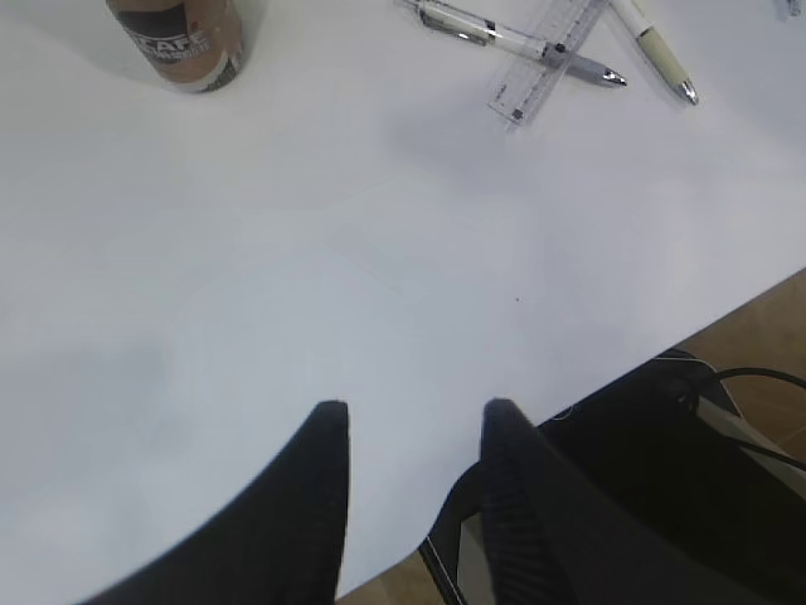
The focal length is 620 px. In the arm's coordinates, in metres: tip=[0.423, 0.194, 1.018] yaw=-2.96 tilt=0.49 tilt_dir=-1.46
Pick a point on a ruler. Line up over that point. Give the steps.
Ruler: pixel (567, 24)
Where the gripper would land: (394, 387)
Offset right in the image: about 0.106 m
Offset up in the image: about 0.225 m
Image right, in the arm's axes = (cos(yaw), sin(yaw)) = (cos(-2.96), sin(-2.96)) = (-0.984, -0.181)
Image up, in the arm's axes = (-sin(yaw), cos(yaw)) = (0.181, -0.984)
Move = offset right * image right + offset up * image up = 0.106 * (-0.984, -0.181) + 0.225 * (0.181, -0.984) = (-0.064, -0.241) m
Target = tip + move = (0.423, 0.194) + (-0.064, -0.241) = (0.359, -0.047) m
Distance to move = sqrt((-0.064)^2 + (-0.241)^2) = 0.249 m
Lined up before the move (within 0.02 m)? 0.249 >= 0.02, so no
